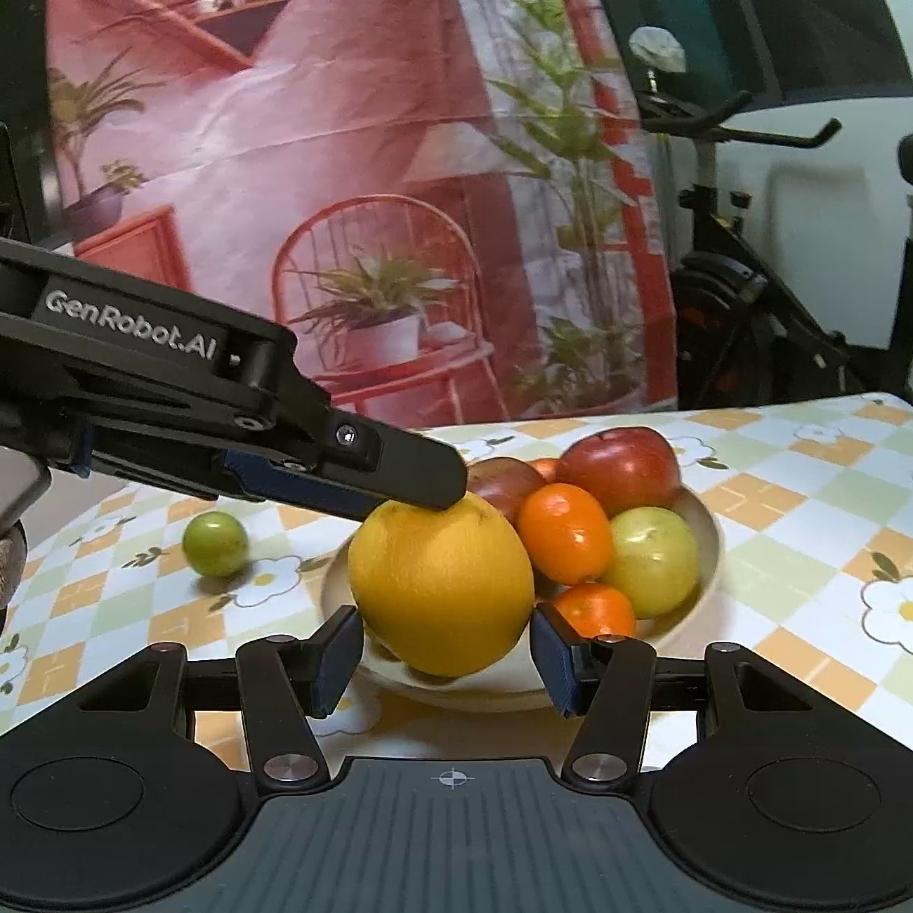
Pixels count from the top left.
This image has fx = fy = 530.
Taking x as the pixel column, increasing rightward, which object would argmin over x return: the green round fruit at pixel (x=215, y=540) or the orange at pixel (x=562, y=524)? the green round fruit
A person facing toward the camera: which side of the yellow lemon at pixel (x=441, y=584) is the green apple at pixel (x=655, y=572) on for them, left or right? left
Always grabbing the rightmost remaining item in view, which of the green round fruit at pixel (x=215, y=540) or the yellow lemon gets picked second? the green round fruit
Ignoring the half of the frame that the green apple is missing from, which half remains to look at, right or left? right
